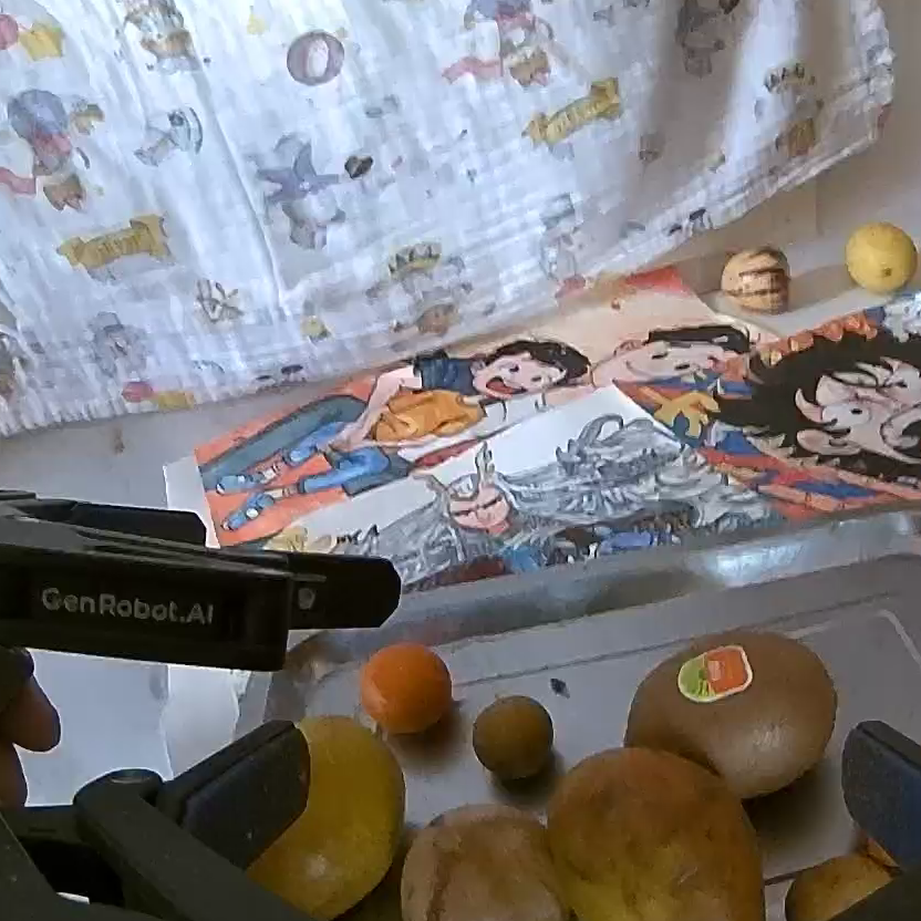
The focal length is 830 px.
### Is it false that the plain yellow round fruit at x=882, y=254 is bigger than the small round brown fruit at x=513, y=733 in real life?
No

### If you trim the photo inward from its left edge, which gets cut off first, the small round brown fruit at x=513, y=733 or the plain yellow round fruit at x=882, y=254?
The small round brown fruit

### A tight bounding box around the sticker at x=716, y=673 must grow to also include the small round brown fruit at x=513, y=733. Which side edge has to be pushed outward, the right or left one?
Left

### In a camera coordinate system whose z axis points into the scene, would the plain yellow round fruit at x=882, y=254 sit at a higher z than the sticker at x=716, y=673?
Yes

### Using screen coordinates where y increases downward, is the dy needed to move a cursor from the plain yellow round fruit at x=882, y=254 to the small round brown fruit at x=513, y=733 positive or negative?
Positive

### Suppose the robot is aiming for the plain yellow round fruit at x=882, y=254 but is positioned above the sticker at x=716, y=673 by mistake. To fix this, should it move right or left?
Right

